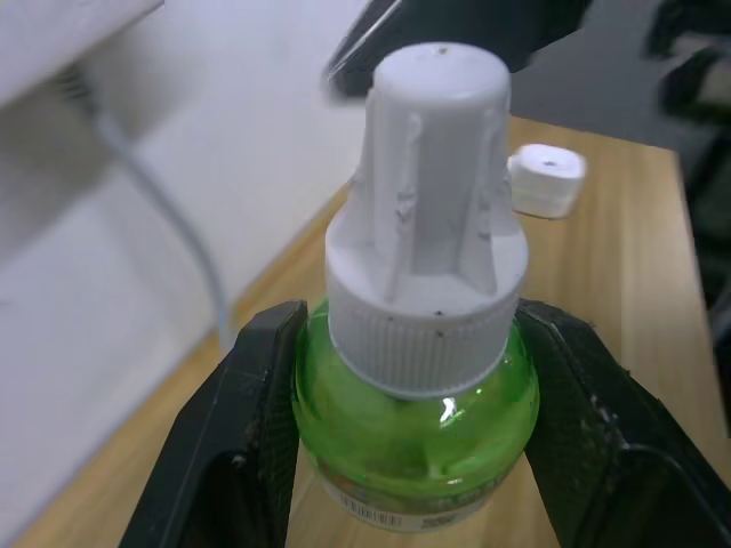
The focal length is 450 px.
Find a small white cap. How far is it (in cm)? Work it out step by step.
Location: (427, 248)
Edges: (415, 46), (434, 396)
Apparent size = √((434 - 415)² + (396 - 46)²) = 351 px
Actual size ≈ 4.8 cm
Distance = focal length × actual size / apparent size = 450 × 4.8 / 351 = 6.2 cm
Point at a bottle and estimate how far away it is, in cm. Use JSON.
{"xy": [415, 399], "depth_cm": 6.3}
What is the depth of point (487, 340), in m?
0.061
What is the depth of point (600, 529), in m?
0.062
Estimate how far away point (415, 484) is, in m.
0.065
